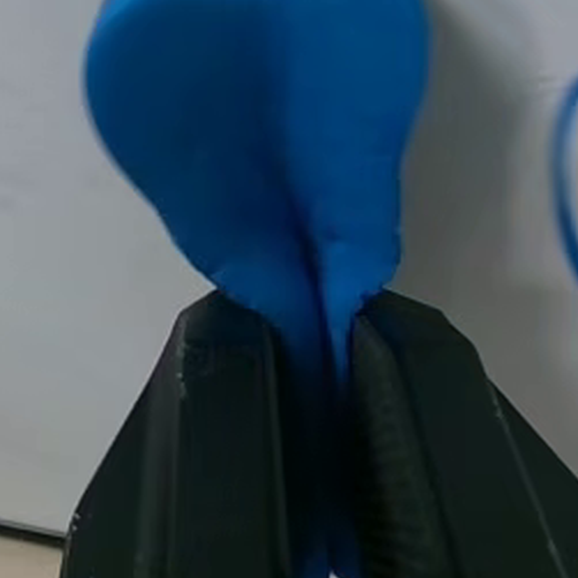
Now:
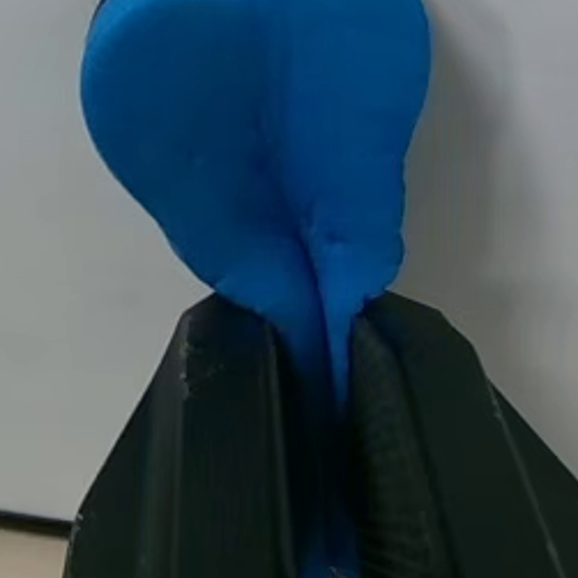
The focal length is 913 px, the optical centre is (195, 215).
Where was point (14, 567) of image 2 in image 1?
out of view
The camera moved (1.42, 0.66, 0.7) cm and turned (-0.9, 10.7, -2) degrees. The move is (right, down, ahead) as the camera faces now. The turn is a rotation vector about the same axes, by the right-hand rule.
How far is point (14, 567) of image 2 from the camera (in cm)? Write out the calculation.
Same point in image 1: out of view, so can't triangulate
Estimated depth ≈ 14.6 cm
